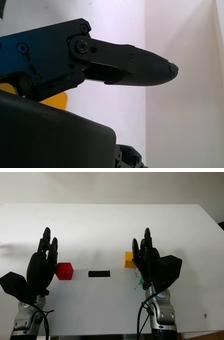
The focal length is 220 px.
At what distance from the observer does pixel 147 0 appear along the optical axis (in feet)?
2.787

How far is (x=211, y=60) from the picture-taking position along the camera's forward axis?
2.454 ft

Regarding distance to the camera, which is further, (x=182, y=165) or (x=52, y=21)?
(x=182, y=165)

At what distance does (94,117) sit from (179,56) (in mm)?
492

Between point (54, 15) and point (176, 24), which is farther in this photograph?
point (176, 24)

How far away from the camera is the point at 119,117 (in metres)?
0.496

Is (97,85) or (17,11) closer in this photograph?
(17,11)

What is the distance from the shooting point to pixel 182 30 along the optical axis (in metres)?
0.797

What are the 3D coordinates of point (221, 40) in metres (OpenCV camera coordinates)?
(0.339, -0.137, 0.690)

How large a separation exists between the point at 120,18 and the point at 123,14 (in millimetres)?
27

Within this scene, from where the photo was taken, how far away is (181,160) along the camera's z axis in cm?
67.7

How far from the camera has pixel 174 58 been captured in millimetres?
769

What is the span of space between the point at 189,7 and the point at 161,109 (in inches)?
15.80

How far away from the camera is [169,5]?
0.831 meters

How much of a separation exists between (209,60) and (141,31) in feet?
0.846

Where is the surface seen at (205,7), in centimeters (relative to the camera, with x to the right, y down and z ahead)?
(34.3, -28.0, 80.9)

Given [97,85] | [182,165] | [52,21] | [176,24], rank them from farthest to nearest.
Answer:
[176,24] → [182,165] → [97,85] → [52,21]

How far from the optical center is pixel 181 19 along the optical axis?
81.0 centimetres

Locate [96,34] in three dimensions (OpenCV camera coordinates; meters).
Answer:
(-0.030, -0.093, 0.406)

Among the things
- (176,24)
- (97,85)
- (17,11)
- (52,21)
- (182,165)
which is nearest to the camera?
(17,11)

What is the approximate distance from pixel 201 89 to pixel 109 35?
1.361ft

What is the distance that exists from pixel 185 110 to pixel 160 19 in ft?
1.150

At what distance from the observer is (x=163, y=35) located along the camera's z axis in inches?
31.54
